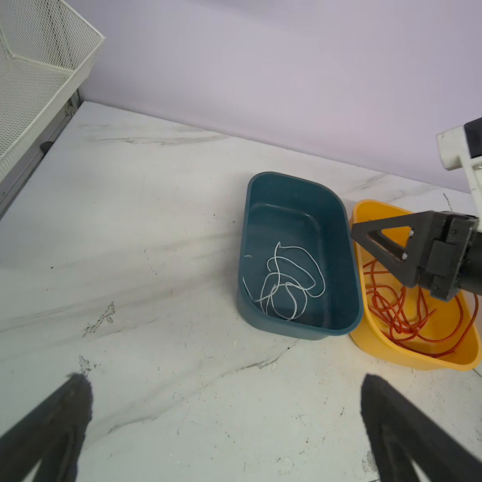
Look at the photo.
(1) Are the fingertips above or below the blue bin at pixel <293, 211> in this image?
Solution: In the image, the fingertips are below the blue bin at pixel <293, 211>.
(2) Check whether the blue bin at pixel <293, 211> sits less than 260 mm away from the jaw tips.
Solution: no
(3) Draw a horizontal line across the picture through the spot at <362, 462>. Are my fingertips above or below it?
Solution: In the picture, the fingertips are above the spot at <362, 462>.
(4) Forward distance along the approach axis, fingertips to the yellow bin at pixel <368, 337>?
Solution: Around 192 mm to go.
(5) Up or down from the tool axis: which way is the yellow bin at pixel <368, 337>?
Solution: You'd move down.
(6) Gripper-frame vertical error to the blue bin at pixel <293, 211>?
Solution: Move the gripper 94 mm down.
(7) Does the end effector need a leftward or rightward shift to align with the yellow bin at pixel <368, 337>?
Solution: Confirmed: right.
